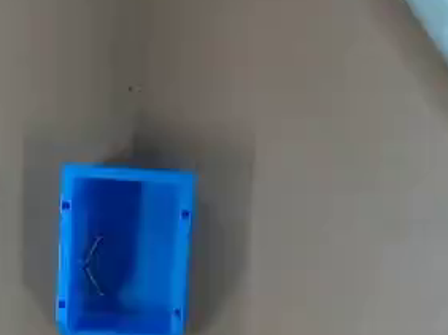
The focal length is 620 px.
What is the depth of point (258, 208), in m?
0.602
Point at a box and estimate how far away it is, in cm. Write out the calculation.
Position in the image: (67, 273)
Edge pixels: (58, 252), (190, 261)
Span in the image = √((190 − 58)² + (261 − 252)²) = 132 px
Physical span ≈ 11.4 cm
Distance = focal length × physical span / span in the image = 620 × 11.4 / 132 = 53.5 cm
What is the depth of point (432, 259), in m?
0.606
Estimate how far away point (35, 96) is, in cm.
59.2
